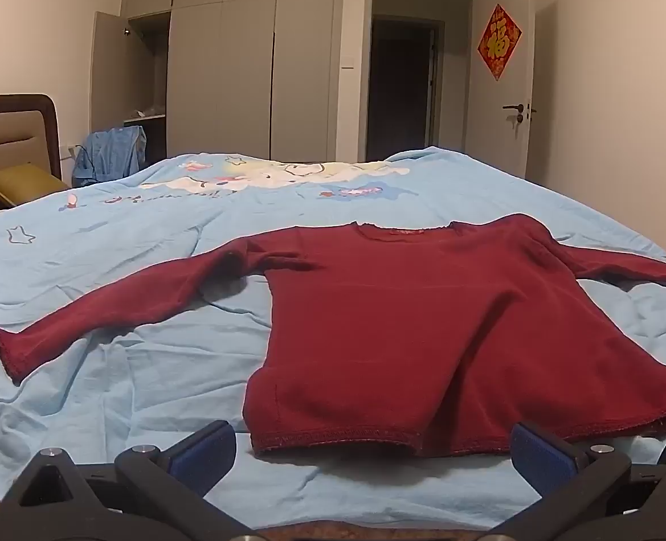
wardrobe in frame: 1.
the doorway camera distance: 4.35 meters.
closer one (the spot at (642, 237), the spot at (596, 165)): The spot at (642, 237).
viewer distance to the blue bedsheet at (141, 385): 0.31 meters.
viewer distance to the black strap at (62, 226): Not in this picture.
